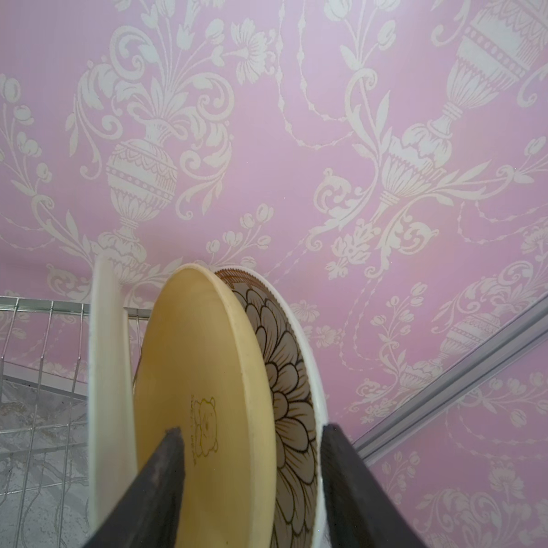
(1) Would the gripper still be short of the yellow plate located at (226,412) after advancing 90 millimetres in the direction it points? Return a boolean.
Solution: False
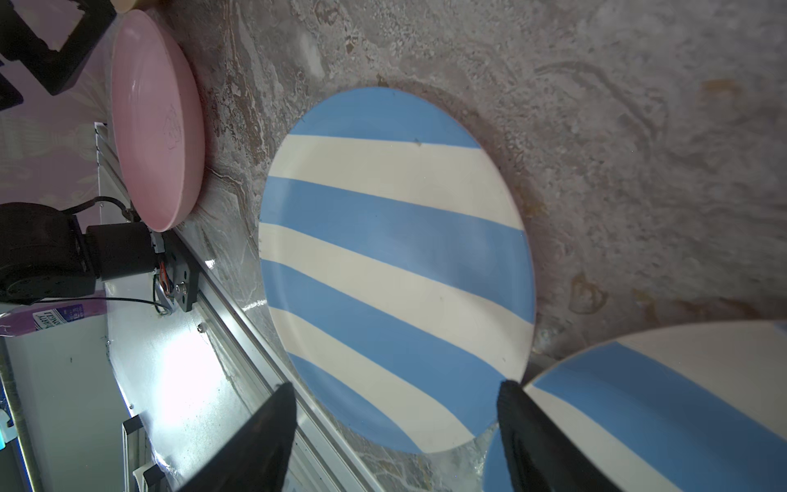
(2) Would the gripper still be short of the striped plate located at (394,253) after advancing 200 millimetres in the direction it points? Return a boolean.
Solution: False
